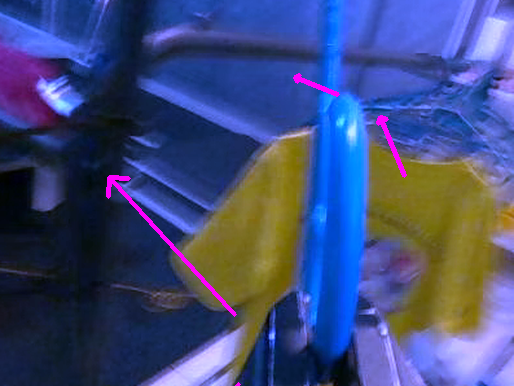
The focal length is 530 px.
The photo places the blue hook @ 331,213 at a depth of 0.083 m.
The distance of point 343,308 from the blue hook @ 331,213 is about 0.015 m.
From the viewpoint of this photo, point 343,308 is 0.083 m away.
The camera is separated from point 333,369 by 0.083 m.
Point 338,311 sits 0.083 m from the camera.
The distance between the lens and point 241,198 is 0.687 m.
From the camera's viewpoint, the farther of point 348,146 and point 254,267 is point 254,267.
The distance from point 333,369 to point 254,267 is 0.611 m.
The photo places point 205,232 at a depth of 0.723 m.
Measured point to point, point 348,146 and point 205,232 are 0.646 m apart.
